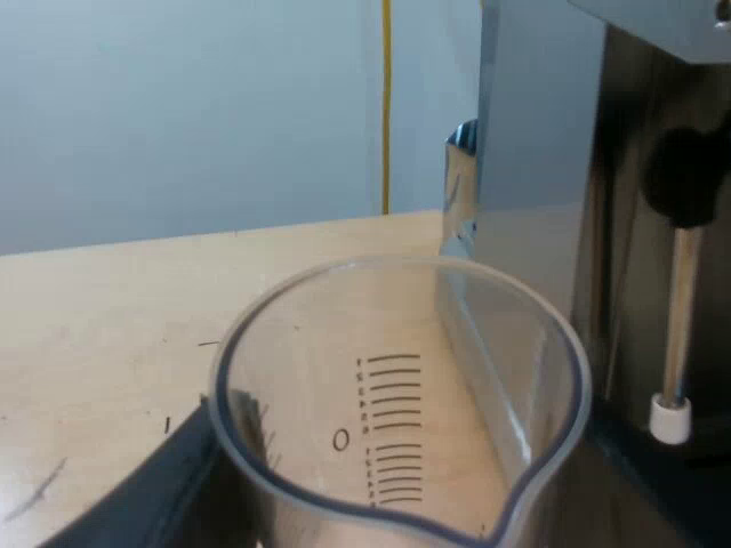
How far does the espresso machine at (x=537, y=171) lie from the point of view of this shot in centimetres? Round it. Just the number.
27
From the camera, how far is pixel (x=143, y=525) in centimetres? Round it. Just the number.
8
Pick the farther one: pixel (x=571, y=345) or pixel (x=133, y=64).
pixel (x=133, y=64)
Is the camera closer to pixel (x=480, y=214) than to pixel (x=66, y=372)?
Yes.
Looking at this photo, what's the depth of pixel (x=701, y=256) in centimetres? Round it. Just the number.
24
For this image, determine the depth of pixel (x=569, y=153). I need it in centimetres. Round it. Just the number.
24
